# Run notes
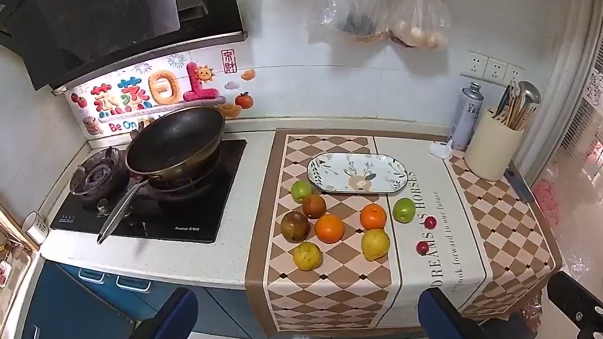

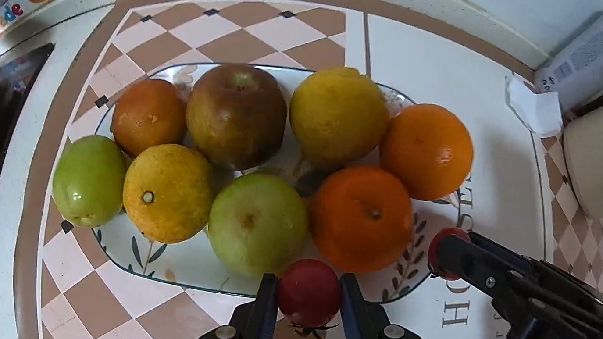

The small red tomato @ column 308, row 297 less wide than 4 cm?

yes

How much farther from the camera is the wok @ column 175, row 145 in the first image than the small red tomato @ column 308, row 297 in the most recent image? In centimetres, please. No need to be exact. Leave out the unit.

64

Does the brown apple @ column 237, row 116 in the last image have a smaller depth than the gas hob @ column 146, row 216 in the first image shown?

yes

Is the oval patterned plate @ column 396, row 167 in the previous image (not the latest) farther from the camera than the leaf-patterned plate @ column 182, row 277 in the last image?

yes

